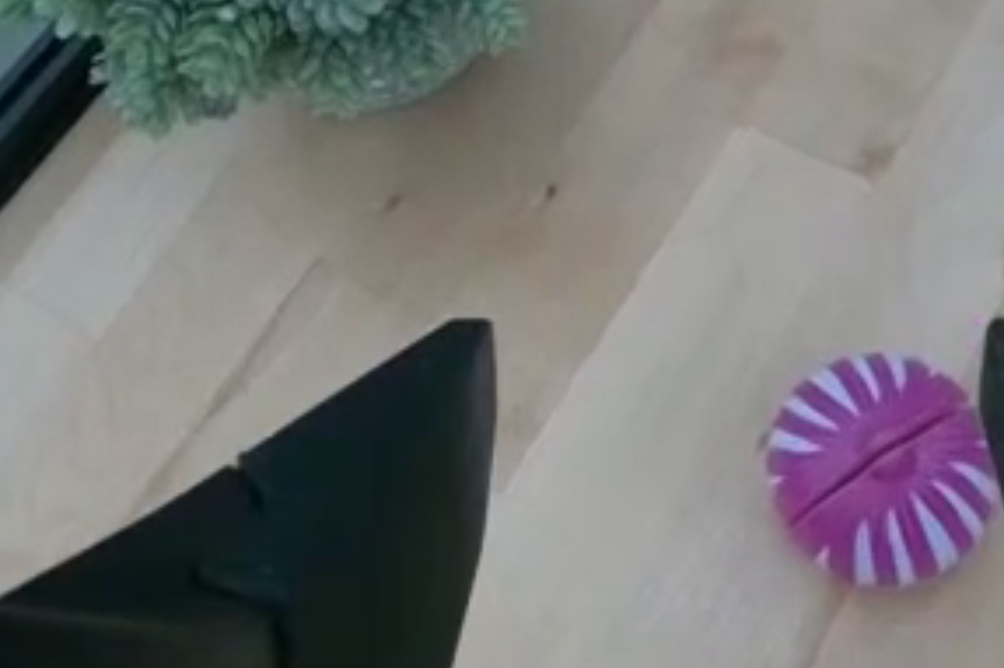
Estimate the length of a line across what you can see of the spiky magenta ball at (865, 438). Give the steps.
Physical size ≈ 5.4 cm
Edges: (832, 360), (926, 579)
Size in pixels = √((926 - 832)² + (579 - 360)²) = 238 px
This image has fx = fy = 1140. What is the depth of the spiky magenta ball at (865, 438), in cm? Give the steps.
Distance = focal length · physical size / size in pixels = 1140 · 5.4 / 238 = 25.9 cm
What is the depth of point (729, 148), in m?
0.346
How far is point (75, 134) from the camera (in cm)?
38.9
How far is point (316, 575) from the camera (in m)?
0.062
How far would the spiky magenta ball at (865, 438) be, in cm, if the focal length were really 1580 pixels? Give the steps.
Distance = focal length · physical size / size in pixels = 1580 · 5.4 / 238 = 35.8 cm
